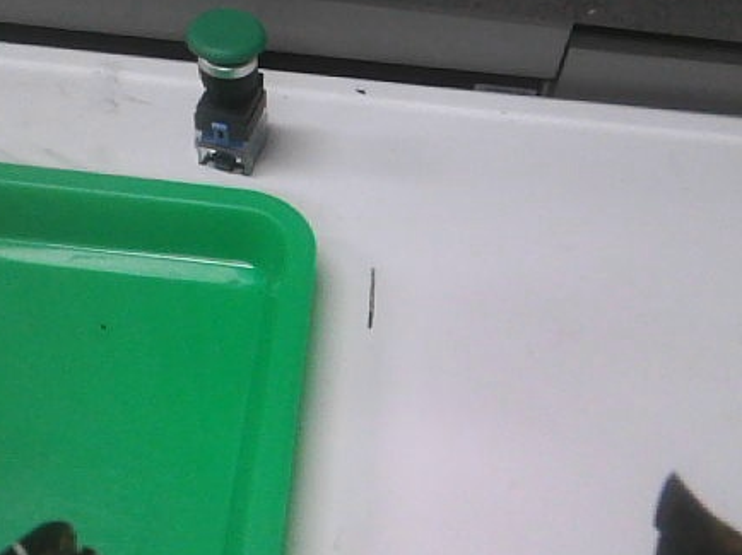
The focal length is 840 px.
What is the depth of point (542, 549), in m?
0.347
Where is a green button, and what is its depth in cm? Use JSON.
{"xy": [226, 35], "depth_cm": 40.6}
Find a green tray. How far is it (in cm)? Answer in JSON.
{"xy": [47, 345], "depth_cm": 38.0}
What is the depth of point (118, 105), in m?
0.481
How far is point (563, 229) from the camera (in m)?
0.456
